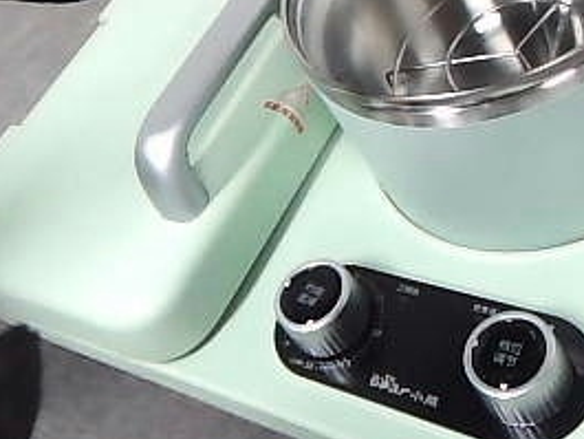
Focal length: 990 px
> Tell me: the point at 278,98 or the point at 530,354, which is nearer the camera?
the point at 530,354
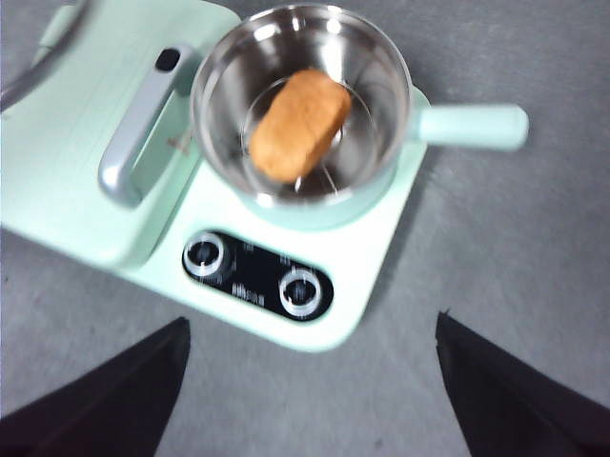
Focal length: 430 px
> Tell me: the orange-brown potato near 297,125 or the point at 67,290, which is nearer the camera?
the orange-brown potato near 297,125
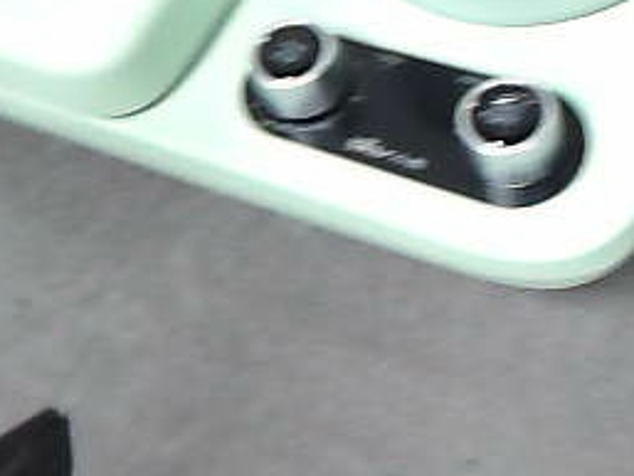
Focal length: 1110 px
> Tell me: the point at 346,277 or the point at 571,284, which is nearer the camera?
the point at 571,284
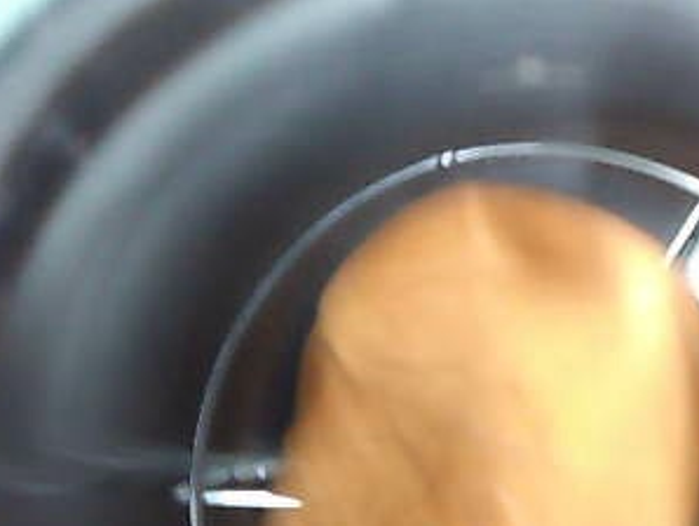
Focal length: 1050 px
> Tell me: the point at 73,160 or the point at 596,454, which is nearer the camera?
the point at 596,454
